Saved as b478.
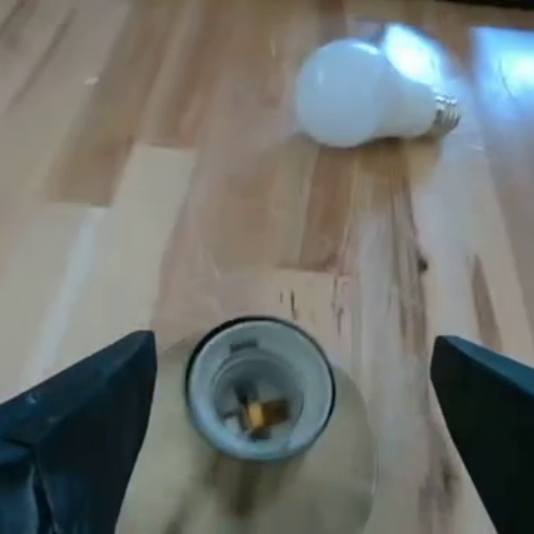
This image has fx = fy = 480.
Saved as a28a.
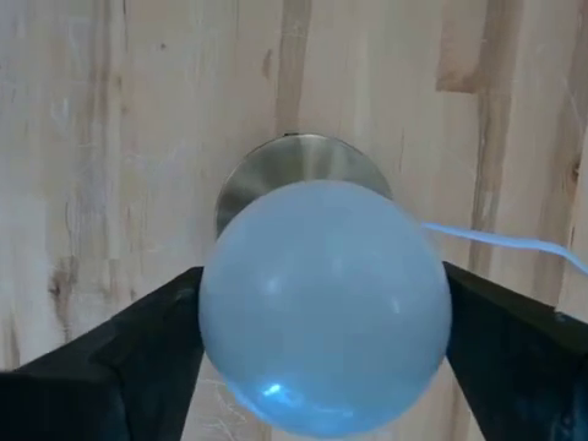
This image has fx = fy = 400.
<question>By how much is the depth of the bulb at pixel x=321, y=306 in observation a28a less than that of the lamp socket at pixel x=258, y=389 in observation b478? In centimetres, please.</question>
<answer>4.8 centimeters.</answer>
